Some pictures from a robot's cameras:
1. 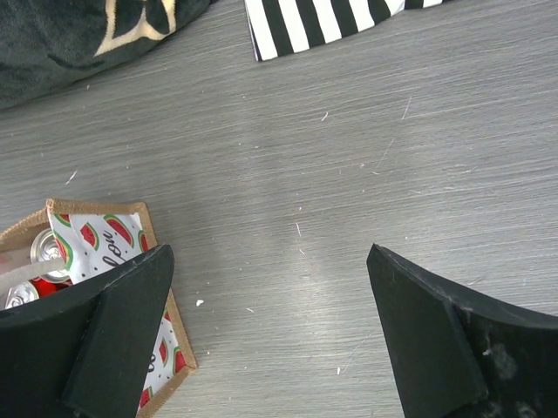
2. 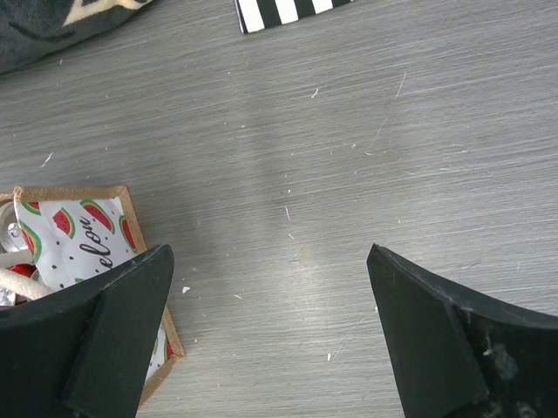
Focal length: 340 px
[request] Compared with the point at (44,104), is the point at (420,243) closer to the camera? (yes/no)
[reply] Yes
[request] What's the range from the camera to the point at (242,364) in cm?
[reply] 40.3 cm
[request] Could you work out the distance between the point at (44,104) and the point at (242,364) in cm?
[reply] 40.5 cm
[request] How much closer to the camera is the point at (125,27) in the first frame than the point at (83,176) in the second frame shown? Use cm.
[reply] 6.8 cm
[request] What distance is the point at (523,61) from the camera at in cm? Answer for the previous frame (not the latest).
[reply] 36.6 cm
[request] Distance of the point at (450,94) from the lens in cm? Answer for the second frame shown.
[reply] 35.8 cm
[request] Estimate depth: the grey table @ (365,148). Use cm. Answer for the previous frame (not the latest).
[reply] 39.3 cm
